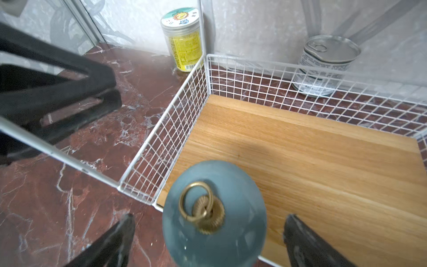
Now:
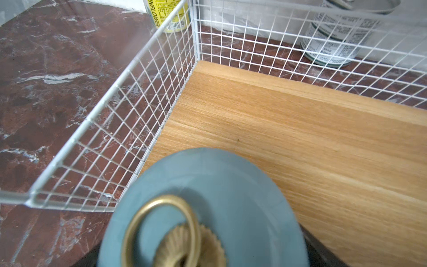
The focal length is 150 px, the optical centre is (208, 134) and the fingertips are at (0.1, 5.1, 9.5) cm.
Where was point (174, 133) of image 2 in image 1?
[191, 150]
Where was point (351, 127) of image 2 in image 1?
[326, 146]
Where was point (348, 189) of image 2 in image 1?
[320, 193]
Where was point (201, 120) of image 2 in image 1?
[212, 140]
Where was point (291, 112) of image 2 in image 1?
[280, 134]
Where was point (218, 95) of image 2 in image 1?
[224, 121]
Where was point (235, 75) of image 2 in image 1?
[237, 106]
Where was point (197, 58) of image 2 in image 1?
[209, 93]
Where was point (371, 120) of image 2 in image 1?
[343, 141]
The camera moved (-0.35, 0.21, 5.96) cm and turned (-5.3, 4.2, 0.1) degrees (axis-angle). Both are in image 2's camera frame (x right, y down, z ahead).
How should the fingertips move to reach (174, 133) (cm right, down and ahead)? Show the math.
In image 1: (191, 150)
Lens distortion: small
Corrected for the turn = (191, 150) rotated by (5.3, -4.2, -0.1) degrees = (180, 136)
Parallax in x = 180 - 174 = 6 px, too small to triangulate
Estimated depth ≈ 16.3 cm
Right of the camera = (x - centre x) × depth / focal length = (174 - 208) × 16.3 / 150 = -3.7 cm
Down from the camera = (y - centre y) × depth / focal length = (133 - 134) × 16.3 / 150 = -0.1 cm
Offset = (right, down, depth) - fingertips = (-3.7, -0.1, 16.3) - (0.1, 5.1, 9.5) = (-3.8, -5.2, 6.8) cm
If I closed now, would that point be between the fingertips? no
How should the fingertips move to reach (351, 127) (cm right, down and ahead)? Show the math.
In image 1: (326, 146)
Lens distortion: small
Corrected for the turn = (326, 146) rotated by (5.3, -4.2, -0.1) degrees = (309, 132)
Parallax in x = 309 - 351 = -42 px
Pixels from centre = 309 - 208 = 101 px
Depth = (focal length × move right - pixels from centre × move ahead) / parallax = (150 × (-0.35) - 101 × 5.96) / (-42) = (-52.5 - 601.96) / (-42) = -654.46 / (-42) = 15.6 cm
Right of the camera = (x - centre x) × depth / focal length = (351 - 208) × 15.6 / 150 = 14.9 cm
Down from the camera = (y - centre y) × depth / focal length = (127 - 134) × 15.6 / 150 = -0.7 cm
Offset = (right, down, depth) - fingertips = (14.9, -0.7, 15.6) - (0.1, 5.1, 9.5) = (14.8, -5.8, 6.1) cm
If I closed now, would that point be between the fingertips? no
